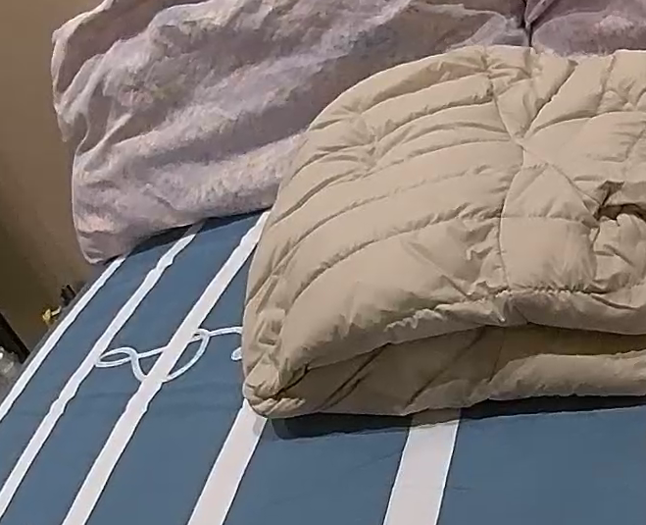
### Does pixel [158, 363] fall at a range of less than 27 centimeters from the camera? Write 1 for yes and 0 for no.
0

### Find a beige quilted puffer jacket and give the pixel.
[477, 267]

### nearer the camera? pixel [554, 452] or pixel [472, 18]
Pixel [554, 452], I think.

